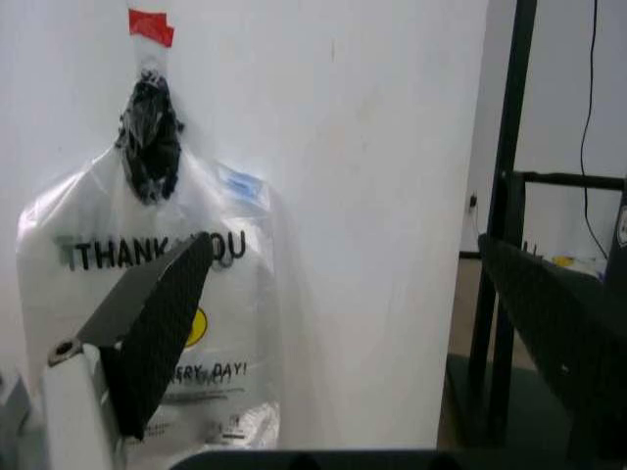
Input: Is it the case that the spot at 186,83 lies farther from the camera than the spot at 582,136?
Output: No.
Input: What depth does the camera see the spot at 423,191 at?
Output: 52.6 cm.
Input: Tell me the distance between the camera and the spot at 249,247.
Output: 45.3 cm.
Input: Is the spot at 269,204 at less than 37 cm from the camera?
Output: No.
